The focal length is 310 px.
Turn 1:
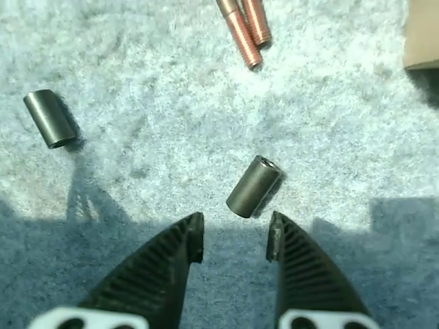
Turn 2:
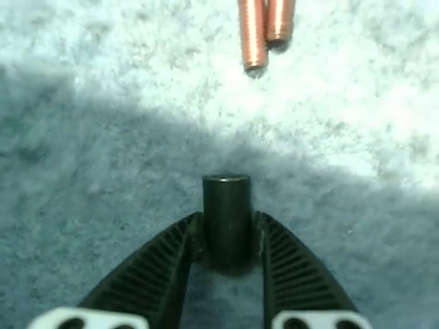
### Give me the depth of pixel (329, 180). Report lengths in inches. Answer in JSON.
{"answer_in": 4.7}

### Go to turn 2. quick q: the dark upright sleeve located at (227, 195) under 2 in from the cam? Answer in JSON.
{"answer": false}

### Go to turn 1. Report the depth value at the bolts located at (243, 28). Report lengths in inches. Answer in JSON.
{"answer_in": 6.4}

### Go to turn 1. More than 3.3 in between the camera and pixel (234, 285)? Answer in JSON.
{"answer": true}

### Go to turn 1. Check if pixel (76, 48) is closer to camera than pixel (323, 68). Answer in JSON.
{"answer": false}

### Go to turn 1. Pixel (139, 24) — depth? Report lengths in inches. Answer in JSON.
{"answer_in": 7.1}

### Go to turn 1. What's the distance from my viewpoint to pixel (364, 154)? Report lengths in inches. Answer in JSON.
{"answer_in": 6.7}

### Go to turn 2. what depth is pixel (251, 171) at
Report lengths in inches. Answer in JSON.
{"answer_in": 4.8}

